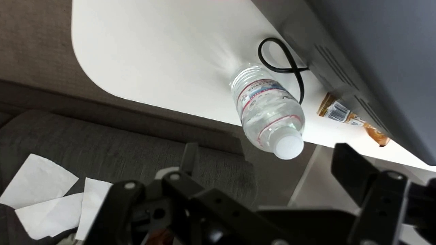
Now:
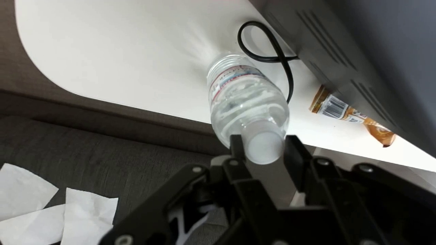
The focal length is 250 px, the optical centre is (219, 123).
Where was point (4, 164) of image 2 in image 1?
[30, 154]
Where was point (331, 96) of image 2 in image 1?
[335, 102]
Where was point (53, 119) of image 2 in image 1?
[70, 113]
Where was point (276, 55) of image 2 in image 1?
[290, 66]
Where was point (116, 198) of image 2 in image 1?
hidden
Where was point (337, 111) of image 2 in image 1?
[341, 115]
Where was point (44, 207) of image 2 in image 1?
[64, 194]
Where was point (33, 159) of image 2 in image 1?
[56, 150]
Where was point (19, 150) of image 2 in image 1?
[43, 141]
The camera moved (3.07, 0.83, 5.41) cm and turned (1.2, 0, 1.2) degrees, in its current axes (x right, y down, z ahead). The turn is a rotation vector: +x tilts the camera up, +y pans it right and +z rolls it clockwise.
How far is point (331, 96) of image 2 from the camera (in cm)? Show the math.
Same point in image 1: (335, 102)
Lens distortion: small
Without the rotation = (335, 102) rotated by (-1.2, 0, -1.2) degrees = (334, 105)
Shift in y = 105 - 96 = 9 px, too small to triangulate
Estimated depth ~ 33.5 cm
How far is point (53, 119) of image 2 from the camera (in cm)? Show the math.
Same point in image 1: (70, 113)
Lens distortion: small
Without the rotation = (70, 113) rotated by (-1.2, 0, -1.2) degrees = (70, 121)
Shift in x = 70 - 53 = 17 px
Pixels from centre = 70 - 219 = -149 px
Depth = (focal length * move right - pixels from centre * move ahead) / shift = (250 * 3.07 - (-149) * 5.41) / 17 = (767.5 - (-806.09)) / 17 = 1573.59 / 17 = 92.6 cm
